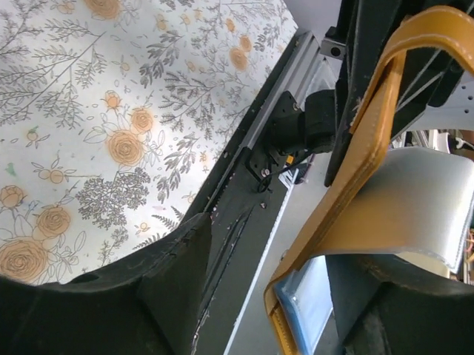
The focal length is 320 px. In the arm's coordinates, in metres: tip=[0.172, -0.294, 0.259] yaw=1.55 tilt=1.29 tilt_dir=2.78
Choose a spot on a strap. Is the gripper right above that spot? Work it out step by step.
Strap: at (441, 29)
Where the gripper would land: (264, 220)
Gap right in the image ≈ -0.027 m (as if seen from straight overhead; perspective puts the point's pixel right of the landing spot)
Gap up in the image ≈ 0.042 m
Image right, in the arm's axes = (cos(yaw), sin(yaw)) = (cos(1.55), sin(1.55)) = (0.021, 1.000)
Image up, in the arm's axes = (-sin(yaw), cos(yaw)) = (-1.000, 0.021)
Move = gap right · image right + gap up · image up = -0.027 · (0.021, 1.000) + 0.042 · (-1.000, 0.021) = (-0.043, -0.026) m
Target = tip + move = (0.172, -0.294) + (-0.043, -0.026) = (0.129, -0.320) m
Distance to move = √((-0.043)² + (-0.026)²) = 0.050 m
Lined up (within 0.02 m)? 0.050 ≥ 0.02, so no
